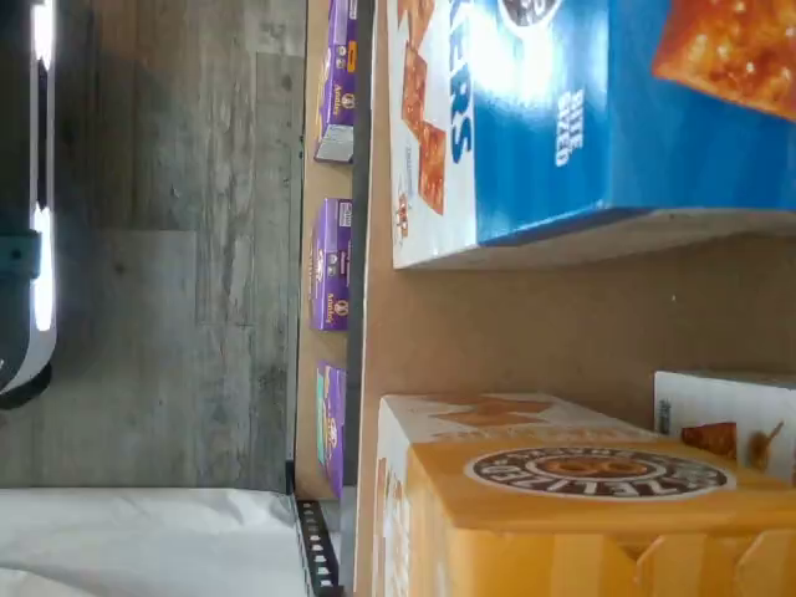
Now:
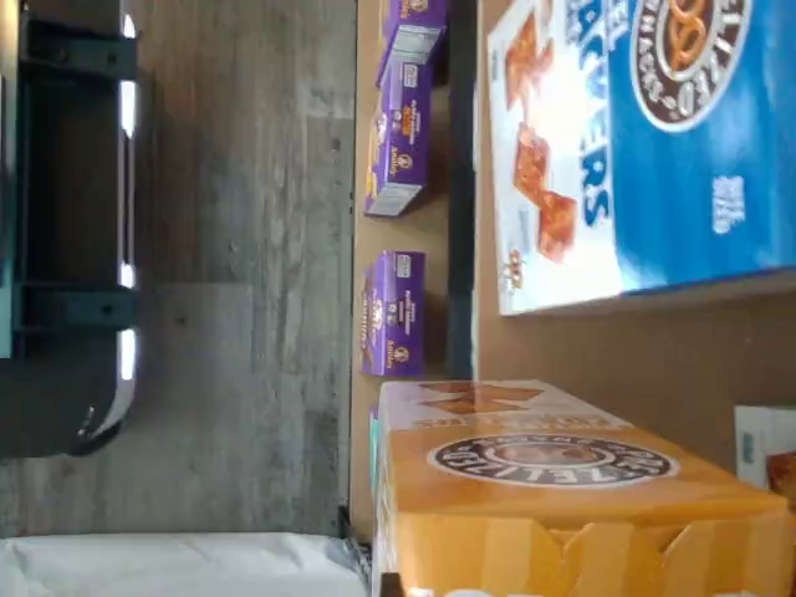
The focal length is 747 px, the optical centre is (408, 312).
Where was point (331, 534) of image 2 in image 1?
[277, 490]
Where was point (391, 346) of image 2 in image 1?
[331, 299]
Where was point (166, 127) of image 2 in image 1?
[102, 60]
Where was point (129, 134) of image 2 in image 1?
[47, 66]
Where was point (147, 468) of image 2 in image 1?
[84, 421]
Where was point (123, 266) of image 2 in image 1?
[38, 210]
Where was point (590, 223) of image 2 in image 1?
[456, 158]
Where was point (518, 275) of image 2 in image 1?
[405, 223]
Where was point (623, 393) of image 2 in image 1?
[531, 357]
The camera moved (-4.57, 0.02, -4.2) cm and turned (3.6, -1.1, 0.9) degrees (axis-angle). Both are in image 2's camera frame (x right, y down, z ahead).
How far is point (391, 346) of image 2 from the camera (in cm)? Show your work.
In image 1: (331, 299)
Lens distortion: small
With the camera's turn undone = (331, 299) rotated by (-3.6, 1.1, -0.9) degrees = (346, 347)
Parallax in x = 346 - 391 = -45 px
Pixels from centre = 346 - 408 = -62 px
Depth = (focal length * move right - pixels from centre * move ahead) / parallax = (747 * (-4.57) - (-62) * (-4.2)) / (-45) = (-3413.79 - 260.4) / (-45) = -3674.19 / (-45) = 81.6 cm
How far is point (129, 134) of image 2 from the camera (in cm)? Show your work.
In image 1: (47, 66)
Lens distortion: small
With the camera's turn undone = (47, 66) rotated by (-3.6, 1.1, -0.9) degrees = (67, 124)
Parallax in x = 67 - 129 = -62 px
Pixels from centre = 67 - 408 = -341 px
Depth = (focal length * move right - pixels from centre * move ahead) / parallax = (747 * (-4.57) - (-341) * (-4.2)) / (-62) = (-3413.79 - 1432.2) / (-62) = -4845.99 / (-62) = 78.2 cm
